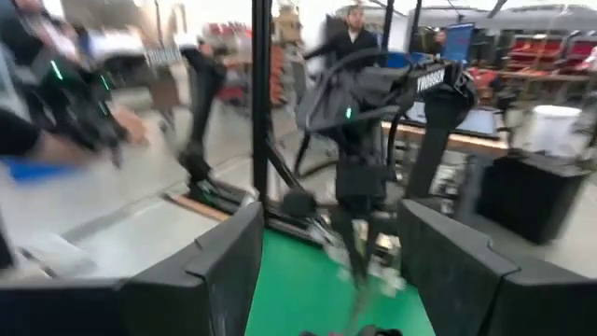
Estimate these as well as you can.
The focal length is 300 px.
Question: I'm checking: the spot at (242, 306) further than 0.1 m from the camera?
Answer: no

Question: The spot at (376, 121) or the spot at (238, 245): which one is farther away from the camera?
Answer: The more distant is the spot at (376, 121).

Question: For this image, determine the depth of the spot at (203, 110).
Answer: Close to 0.842 m.

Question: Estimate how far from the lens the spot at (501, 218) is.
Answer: Around 2.387 m.

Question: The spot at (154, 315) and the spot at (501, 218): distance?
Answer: I get 2.904 m.

